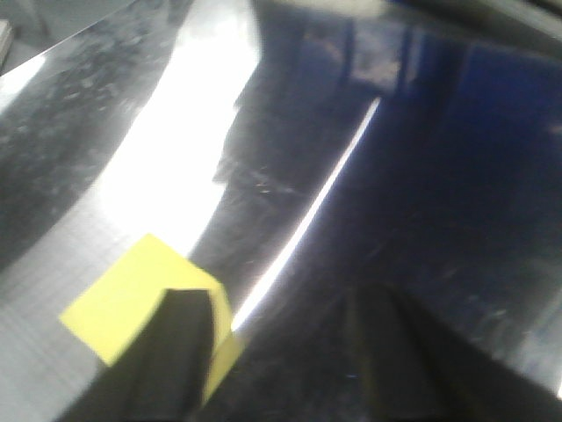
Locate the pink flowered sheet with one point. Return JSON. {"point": null}
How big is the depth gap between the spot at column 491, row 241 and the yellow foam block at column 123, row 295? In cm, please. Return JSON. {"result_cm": 11.1}
